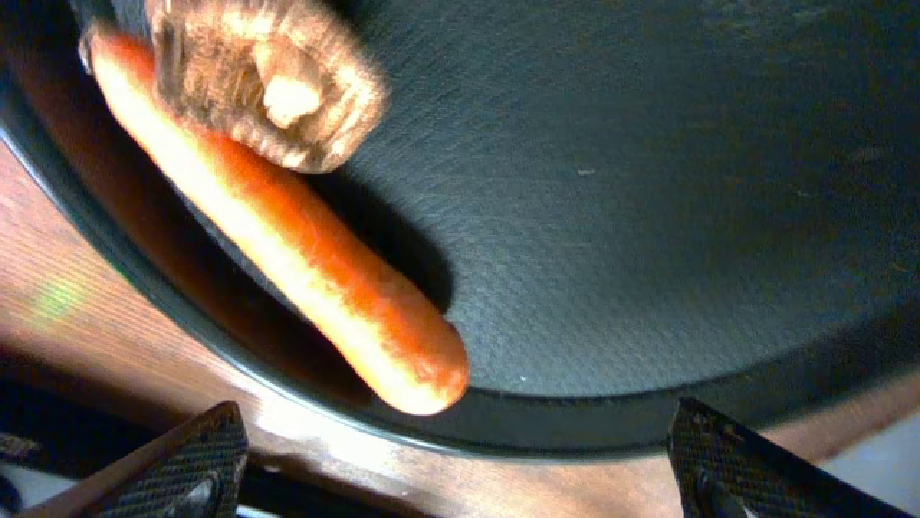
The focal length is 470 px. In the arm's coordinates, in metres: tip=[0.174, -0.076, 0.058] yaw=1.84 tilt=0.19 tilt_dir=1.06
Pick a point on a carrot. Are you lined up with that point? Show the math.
Carrot: pixel (391, 333)
Where the gripper would land: (430, 244)
Offset right in the image ≈ -0.013 m
Offset up in the image ≈ -0.011 m
Image right, in the arm's axes = (cos(yaw), sin(yaw)) = (cos(1.84), sin(1.84)) = (-0.266, 0.964)
Image up, in the arm's axes = (-sin(yaw), cos(yaw)) = (-0.964, -0.266)
Move = offset right * image right + offset up * image up = -0.013 * (-0.266, 0.964) + (-0.011) * (-0.964, -0.266) = (0.014, -0.010) m
New position = tip + move = (0.174, -0.076) + (0.014, -0.010) = (0.188, -0.086) m
Length of the move = sqrt(0.014^2 + (-0.010)^2) = 0.017 m
Lined up (within 0.02 m)? 0.017 < 0.02, so yes
